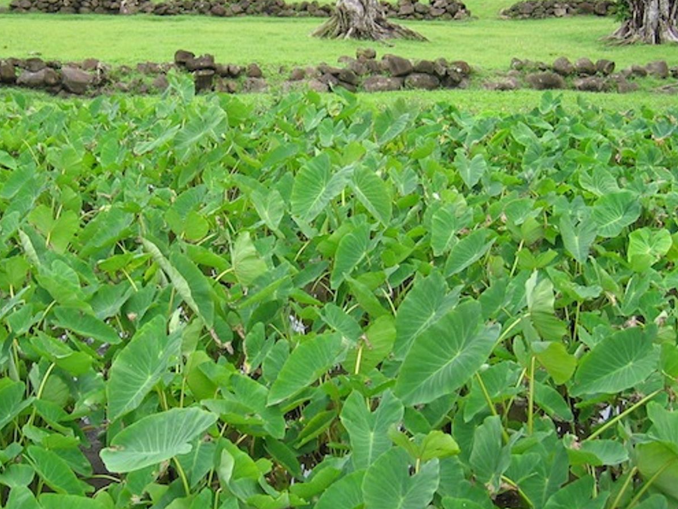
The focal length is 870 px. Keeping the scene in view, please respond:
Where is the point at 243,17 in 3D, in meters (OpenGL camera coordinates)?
(-1.61, 4.02, -14.58)

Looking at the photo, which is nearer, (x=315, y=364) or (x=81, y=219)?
(x=315, y=364)

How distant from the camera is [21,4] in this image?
15021mm

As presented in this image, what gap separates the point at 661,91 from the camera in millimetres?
7891

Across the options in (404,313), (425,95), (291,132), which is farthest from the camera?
(425,95)

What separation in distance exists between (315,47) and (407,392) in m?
9.82

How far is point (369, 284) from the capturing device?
59.7 inches

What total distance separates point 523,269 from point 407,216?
0.34 m

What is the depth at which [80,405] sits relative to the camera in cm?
118

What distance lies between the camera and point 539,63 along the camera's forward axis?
8.99 metres

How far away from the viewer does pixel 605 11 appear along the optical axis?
15451 millimetres

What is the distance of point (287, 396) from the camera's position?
1.12m

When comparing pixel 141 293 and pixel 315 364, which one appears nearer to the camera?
pixel 315 364

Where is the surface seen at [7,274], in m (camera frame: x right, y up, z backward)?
(-0.57, -0.03, -1.47)

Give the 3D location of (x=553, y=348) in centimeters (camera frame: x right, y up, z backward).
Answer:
(26, -11, -107)

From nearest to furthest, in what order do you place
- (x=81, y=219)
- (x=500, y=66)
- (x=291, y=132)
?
(x=81, y=219)
(x=291, y=132)
(x=500, y=66)

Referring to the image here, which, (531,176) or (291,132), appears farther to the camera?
(291,132)

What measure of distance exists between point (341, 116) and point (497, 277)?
5.69ft

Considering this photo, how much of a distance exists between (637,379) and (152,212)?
1119mm

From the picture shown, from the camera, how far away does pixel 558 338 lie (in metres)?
1.24

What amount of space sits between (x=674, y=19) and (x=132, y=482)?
1134 centimetres

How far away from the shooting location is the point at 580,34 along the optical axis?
40.8 ft

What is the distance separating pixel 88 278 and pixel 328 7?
14.5m
